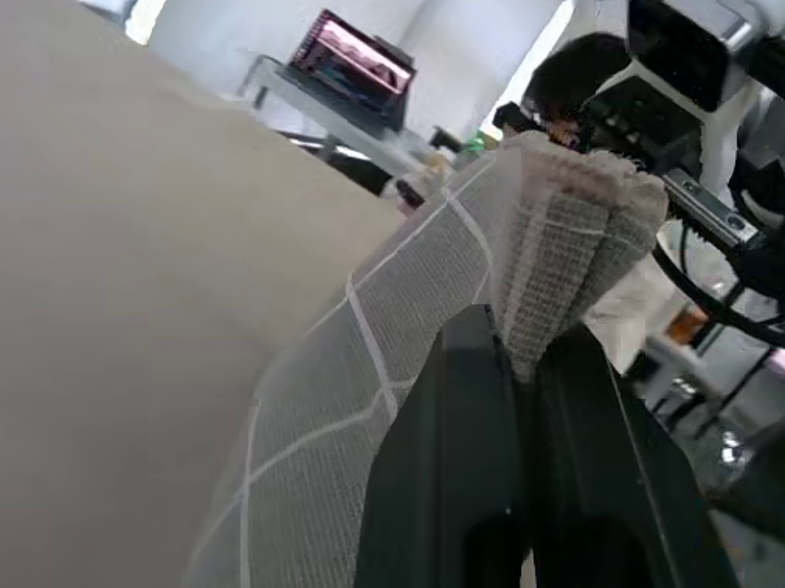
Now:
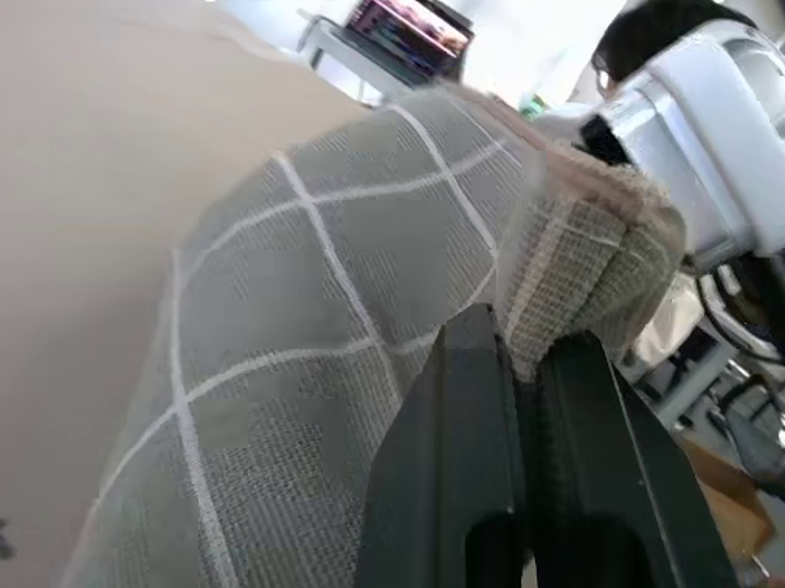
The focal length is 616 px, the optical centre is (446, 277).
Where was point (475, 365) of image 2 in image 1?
on the gripper
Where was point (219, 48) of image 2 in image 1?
[164, 103]
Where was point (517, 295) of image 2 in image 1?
moved
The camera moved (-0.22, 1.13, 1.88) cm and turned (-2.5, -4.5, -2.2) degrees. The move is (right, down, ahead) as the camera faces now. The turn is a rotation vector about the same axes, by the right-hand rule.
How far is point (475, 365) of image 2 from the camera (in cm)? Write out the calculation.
Match in image 1: it moves with the camera, so can't triangulate
Depth ≈ 7.2 cm
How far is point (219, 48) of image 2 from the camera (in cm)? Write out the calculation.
Match in image 1: (164, 103)
Lens distortion: small
With the camera's turn undone = (164, 103) rotated by (2.5, 4.5, 2.2) degrees = (224, 70)
Shift in y = 70 - 48 = 22 px
Pixels from centre = 70 - 277 = -207 px
Depth = (focal length * move down - pixels from centre * move ahead) / shift = (616 * 1.13 - (-207) * 1.88) / 22 = (696.08 - (-389.16)) / 22 = 1085.24 / 22 = 49.3 cm
